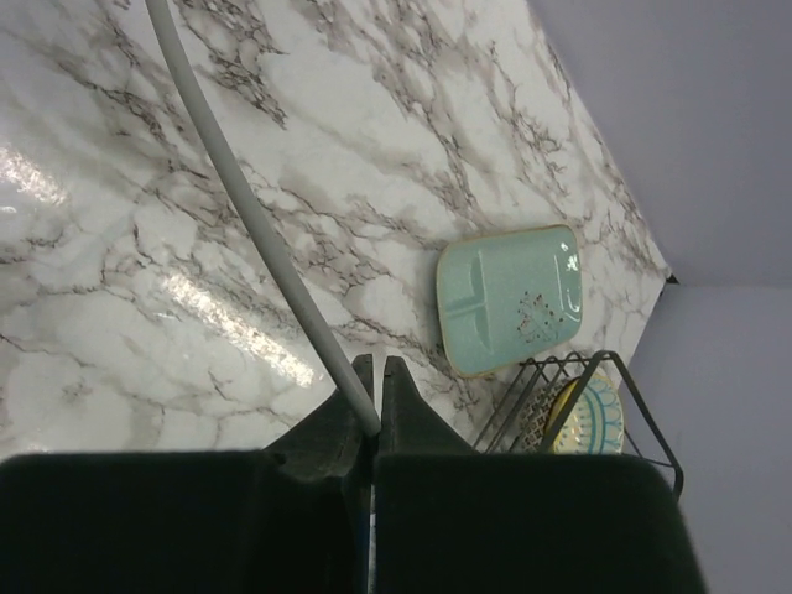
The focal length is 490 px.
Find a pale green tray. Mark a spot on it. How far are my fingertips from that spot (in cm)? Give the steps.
Where the fingertips would meet: pixel (379, 364), depth: about 14.9 cm
Pale green tray: pixel (510, 293), depth: about 52.4 cm
Forward = object depth - fingertip depth = 52.4 - 14.9 = 37.5 cm
Right of the fingertips: about 12.6 cm
Down from the fingertips: about -2.6 cm
Straight-line distance = sqrt(forward^2 + right^2 + down^2) = sqrt(37.5^2 + 12.6^2 + (-2.6)^2) = 39.6 cm
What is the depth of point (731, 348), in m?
0.67
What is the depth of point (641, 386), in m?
0.72
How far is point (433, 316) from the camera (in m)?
0.47
